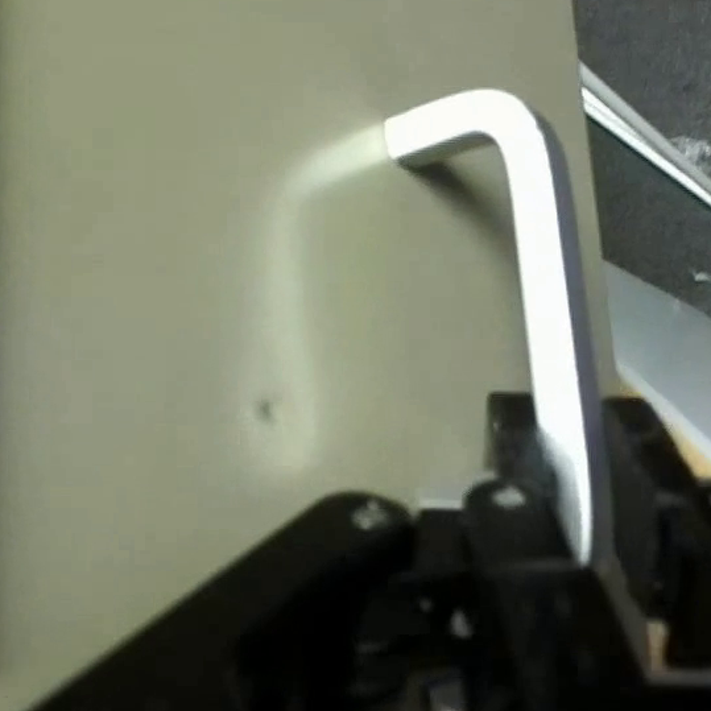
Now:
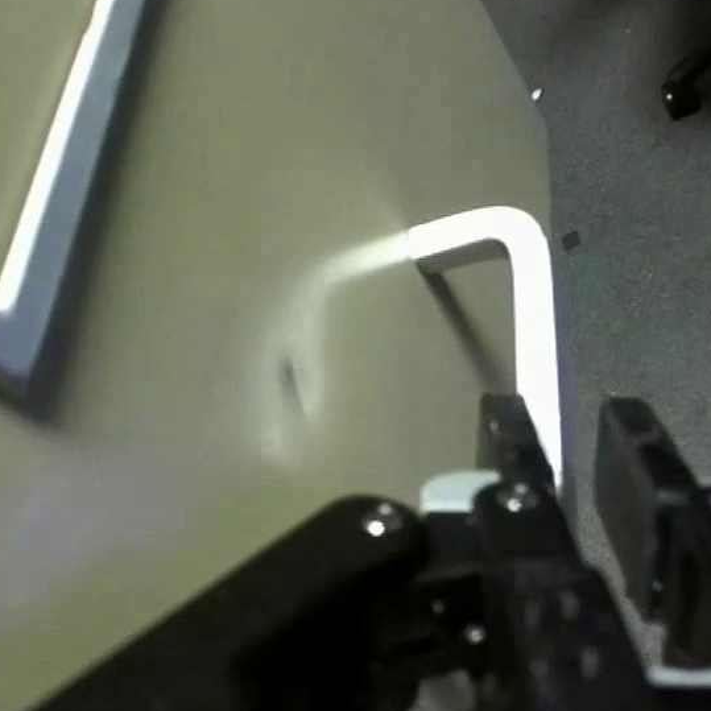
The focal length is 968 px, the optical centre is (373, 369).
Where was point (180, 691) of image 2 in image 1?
on the gripper
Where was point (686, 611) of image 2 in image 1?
on the gripper
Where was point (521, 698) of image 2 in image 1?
on the gripper
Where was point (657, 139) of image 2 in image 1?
out of view
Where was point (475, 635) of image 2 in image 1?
on the gripper
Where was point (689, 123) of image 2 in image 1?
out of view
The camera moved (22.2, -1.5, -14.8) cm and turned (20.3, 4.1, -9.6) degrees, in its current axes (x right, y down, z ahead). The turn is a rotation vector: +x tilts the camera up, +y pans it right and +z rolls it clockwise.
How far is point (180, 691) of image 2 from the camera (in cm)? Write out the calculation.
Same point in image 1: it moves with the camera, so can't triangulate
Estimated depth ≈ 9.1 cm
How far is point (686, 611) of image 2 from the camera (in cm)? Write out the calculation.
Same point in image 1: it moves with the camera, so can't triangulate
Estimated depth ≈ 12.7 cm
